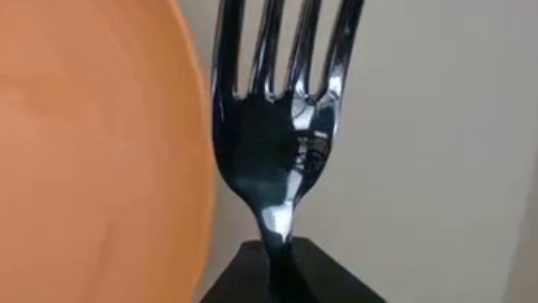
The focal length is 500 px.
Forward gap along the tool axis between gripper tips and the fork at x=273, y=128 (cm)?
The fork at x=273, y=128 is 0.6 centimetres ahead.
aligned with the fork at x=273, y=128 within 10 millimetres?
No
